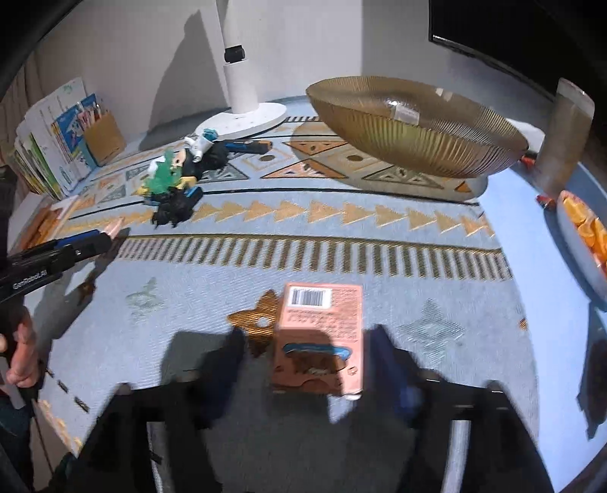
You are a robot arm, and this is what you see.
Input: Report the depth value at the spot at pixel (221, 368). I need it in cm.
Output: 8 cm.
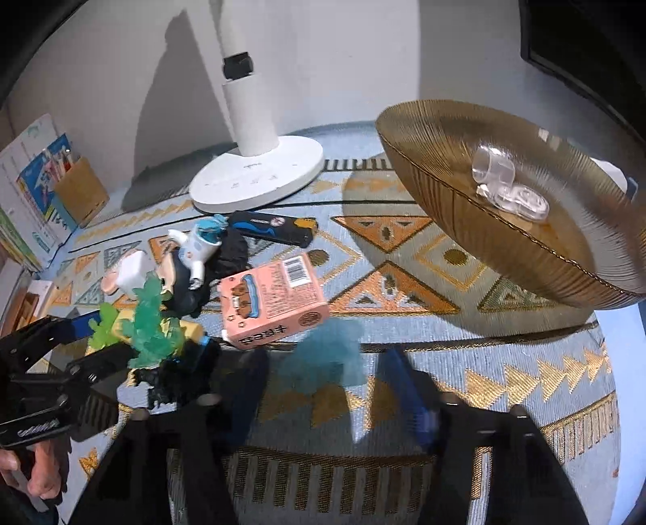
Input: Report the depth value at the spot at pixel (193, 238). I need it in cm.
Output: 13 cm.
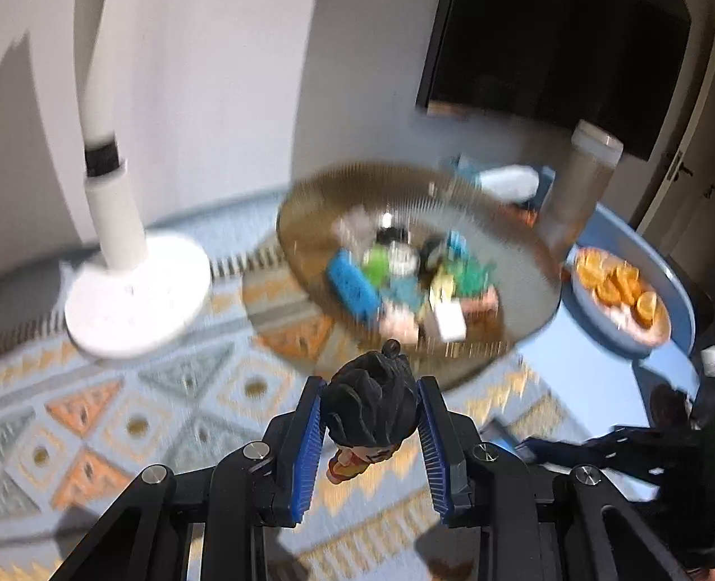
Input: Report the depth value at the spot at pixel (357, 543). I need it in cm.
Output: 17 cm.
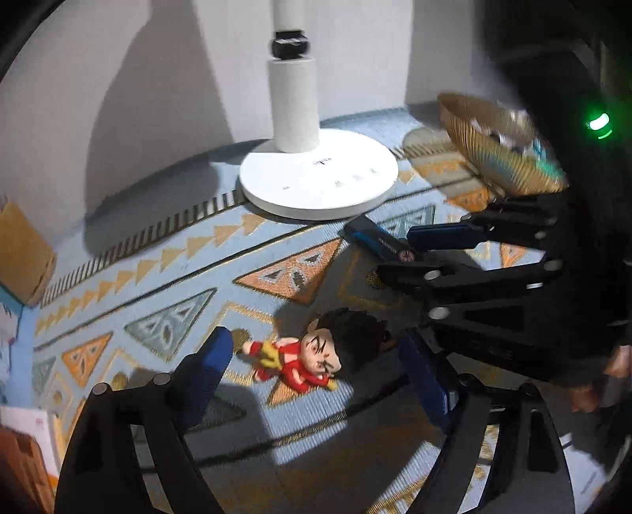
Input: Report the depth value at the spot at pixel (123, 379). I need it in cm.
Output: 12 cm.
